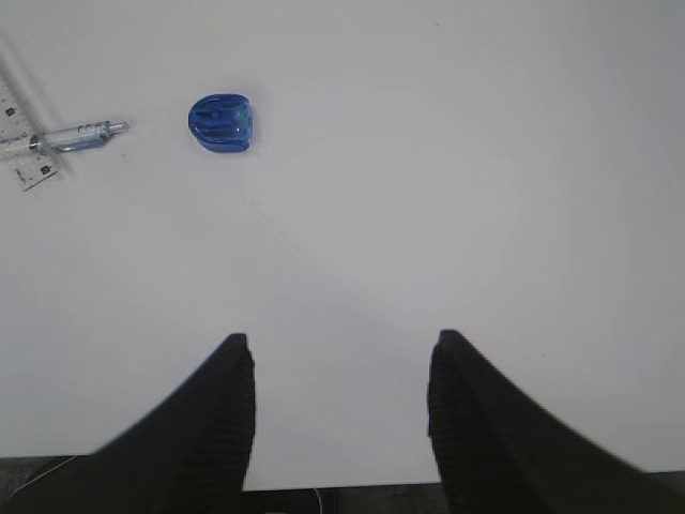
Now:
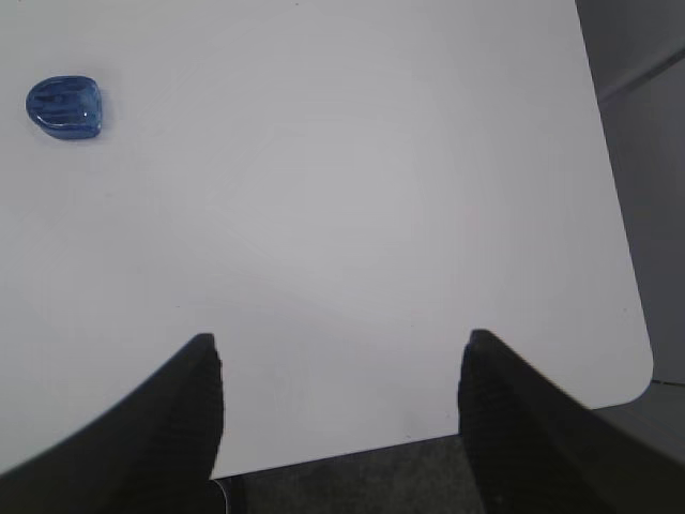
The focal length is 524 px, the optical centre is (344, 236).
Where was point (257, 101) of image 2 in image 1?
[394, 119]
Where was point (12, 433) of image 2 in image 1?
hidden
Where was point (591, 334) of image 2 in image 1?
out of view
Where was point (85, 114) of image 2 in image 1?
[237, 129]
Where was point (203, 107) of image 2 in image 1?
[343, 125]
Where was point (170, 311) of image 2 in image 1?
[302, 319]
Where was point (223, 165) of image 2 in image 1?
[358, 181]
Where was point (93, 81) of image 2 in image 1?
[246, 99]
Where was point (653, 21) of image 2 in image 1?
out of view
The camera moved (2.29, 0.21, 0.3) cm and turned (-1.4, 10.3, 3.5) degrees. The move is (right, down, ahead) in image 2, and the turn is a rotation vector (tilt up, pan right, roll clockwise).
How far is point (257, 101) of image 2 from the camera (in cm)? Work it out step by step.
Same point in image 1: (394, 119)
Lens distortion: small
Corrected for the turn = (394, 119) rotated by (1.4, -10.3, -3.5) degrees = (292, 105)
Disparity in x = 292 - 257 = 35 px
Pixels from centre = 292 - 344 = -52 px
Depth = (focal length * move right - pixels from centre * move ahead) / disparity = (524 * 2.29 - (-52) * 0.3) / 35 = (1199.96 - (-15.6)) / 35 = 1215.56 / 35 = 34.7 cm
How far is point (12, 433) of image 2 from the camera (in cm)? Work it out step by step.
Same point in image 1: hidden, so can't triangulate
Depth by eye ≈ 30.1 cm
